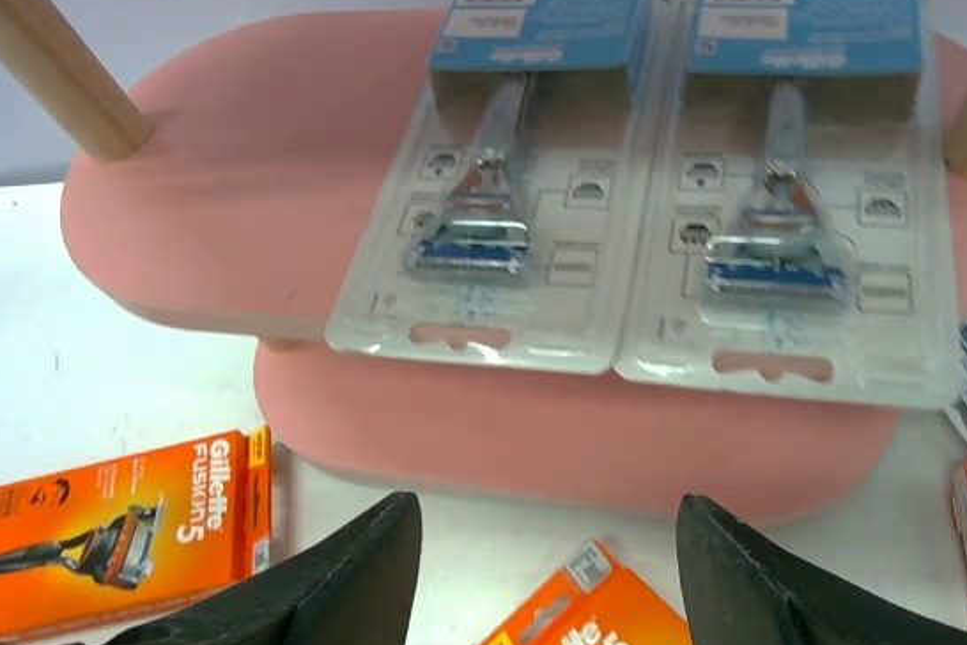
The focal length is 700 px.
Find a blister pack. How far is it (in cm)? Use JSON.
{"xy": [794, 279], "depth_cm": 21.8}
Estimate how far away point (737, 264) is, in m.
0.22
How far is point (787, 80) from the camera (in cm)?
24.7
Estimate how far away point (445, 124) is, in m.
0.29
